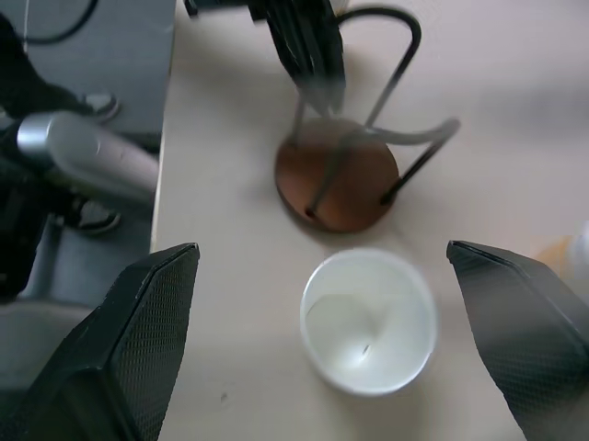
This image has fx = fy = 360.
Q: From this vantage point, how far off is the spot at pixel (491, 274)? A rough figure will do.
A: 8 centimetres
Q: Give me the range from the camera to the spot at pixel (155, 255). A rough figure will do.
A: 9 centimetres
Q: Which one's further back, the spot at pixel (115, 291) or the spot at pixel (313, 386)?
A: The spot at pixel (313, 386)
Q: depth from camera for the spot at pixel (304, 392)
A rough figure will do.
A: 25 centimetres
